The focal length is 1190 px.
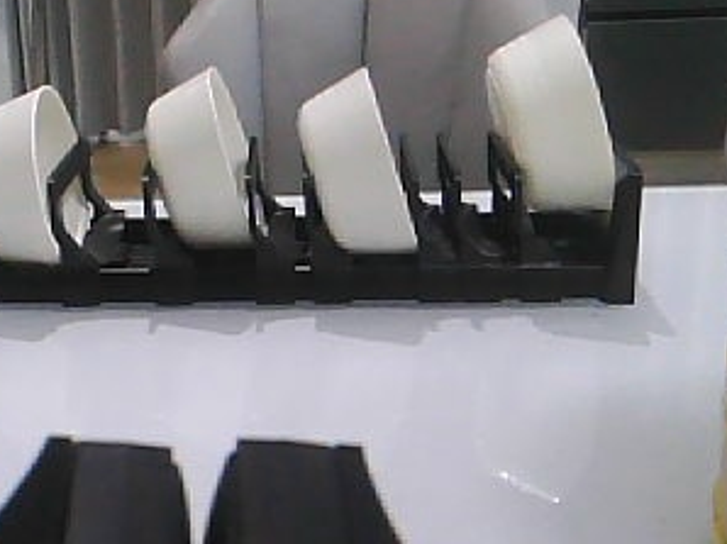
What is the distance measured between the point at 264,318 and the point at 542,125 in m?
0.194

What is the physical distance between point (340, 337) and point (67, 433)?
0.179m

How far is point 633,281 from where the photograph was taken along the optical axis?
72.2cm

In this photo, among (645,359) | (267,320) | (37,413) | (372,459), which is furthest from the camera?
(267,320)

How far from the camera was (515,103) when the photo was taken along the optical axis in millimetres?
709

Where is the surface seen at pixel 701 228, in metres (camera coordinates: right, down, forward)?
(0.226, -0.030, 0.855)

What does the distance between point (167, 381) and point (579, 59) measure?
29.5 centimetres

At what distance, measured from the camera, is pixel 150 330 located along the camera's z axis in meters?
0.681

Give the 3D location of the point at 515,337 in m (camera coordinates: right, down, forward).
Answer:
(0.083, 0.036, 0.679)

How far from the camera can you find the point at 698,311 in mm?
715

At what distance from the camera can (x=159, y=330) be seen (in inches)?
26.80

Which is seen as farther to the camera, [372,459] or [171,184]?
[171,184]

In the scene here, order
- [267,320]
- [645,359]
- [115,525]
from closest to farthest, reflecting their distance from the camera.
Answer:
[115,525] < [645,359] < [267,320]

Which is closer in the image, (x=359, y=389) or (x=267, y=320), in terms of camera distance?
(x=359, y=389)

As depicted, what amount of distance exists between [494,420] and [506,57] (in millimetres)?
243

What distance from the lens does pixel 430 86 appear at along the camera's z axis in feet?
5.218

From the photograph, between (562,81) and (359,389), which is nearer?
(359,389)

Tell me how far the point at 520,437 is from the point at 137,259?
288 mm

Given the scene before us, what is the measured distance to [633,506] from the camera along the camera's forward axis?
0.515 metres

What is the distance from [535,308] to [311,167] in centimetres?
15.4

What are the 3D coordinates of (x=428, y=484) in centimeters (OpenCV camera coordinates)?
(2.7, 9.2, 52.8)

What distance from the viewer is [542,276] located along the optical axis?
0.717 metres

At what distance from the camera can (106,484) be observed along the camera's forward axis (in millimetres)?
102
